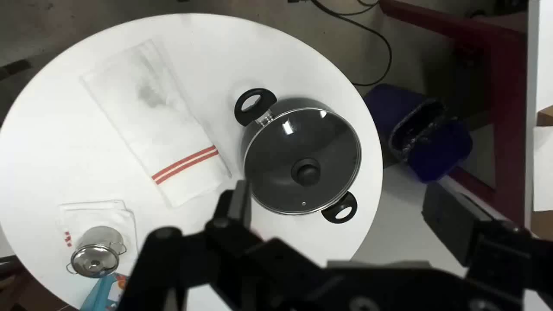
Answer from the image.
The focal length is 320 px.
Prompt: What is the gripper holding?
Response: Nothing that can be seen

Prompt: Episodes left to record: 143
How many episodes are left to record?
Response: 143 episodes

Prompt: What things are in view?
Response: Two lidded pots, cloths, a white table, a cable

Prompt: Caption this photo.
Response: Overhead view of cookware and cloths on a round table

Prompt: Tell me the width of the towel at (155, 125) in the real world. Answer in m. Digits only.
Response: 0.15

